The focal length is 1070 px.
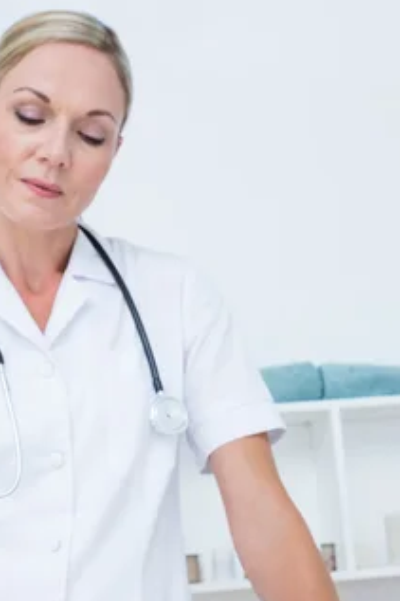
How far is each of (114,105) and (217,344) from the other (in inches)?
13.7

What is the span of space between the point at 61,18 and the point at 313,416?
1.11 meters

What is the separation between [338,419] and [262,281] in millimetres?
433

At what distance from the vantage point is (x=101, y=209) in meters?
2.49

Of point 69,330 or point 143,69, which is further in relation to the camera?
point 143,69

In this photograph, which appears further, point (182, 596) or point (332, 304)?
point (332, 304)

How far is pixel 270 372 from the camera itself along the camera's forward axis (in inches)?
88.5

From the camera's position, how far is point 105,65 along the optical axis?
146 cm

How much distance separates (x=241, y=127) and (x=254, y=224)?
242 mm

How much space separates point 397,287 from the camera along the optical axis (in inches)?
99.2

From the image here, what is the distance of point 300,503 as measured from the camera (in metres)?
2.34

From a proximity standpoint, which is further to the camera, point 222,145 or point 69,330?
point 222,145

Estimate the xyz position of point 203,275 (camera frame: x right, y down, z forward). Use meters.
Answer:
(0.01, -0.03, 1.49)

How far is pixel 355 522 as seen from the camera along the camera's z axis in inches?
91.7

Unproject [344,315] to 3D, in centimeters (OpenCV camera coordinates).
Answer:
(33, 4, 248)

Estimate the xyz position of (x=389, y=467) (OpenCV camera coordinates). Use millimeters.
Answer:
(428, 376, 2399)

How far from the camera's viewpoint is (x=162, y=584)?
1322 millimetres

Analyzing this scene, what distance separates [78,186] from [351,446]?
48.3 inches

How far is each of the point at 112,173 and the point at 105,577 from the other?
55.5 inches

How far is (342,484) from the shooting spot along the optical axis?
2146mm

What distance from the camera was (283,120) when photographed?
261 cm
